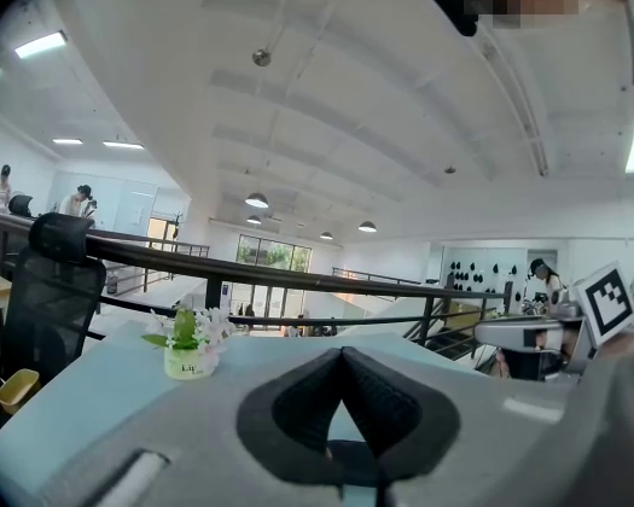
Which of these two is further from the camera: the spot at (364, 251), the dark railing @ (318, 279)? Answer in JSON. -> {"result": "spot at (364, 251)"}
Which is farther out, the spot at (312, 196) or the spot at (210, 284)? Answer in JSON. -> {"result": "spot at (312, 196)"}
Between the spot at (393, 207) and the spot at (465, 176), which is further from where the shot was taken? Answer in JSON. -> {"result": "spot at (393, 207)"}
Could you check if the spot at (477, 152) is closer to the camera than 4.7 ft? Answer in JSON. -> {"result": false}
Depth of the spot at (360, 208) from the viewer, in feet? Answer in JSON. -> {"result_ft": 21.1}
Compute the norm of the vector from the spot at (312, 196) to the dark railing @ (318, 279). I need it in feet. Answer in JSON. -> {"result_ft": 18.9}
